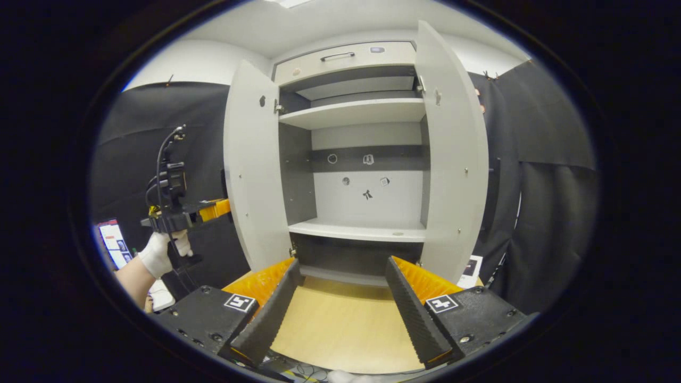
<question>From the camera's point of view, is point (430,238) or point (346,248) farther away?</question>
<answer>point (346,248)</answer>
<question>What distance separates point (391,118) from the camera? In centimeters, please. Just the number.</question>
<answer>55.5</answer>
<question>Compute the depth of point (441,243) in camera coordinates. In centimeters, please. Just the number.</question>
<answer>29.5</answer>
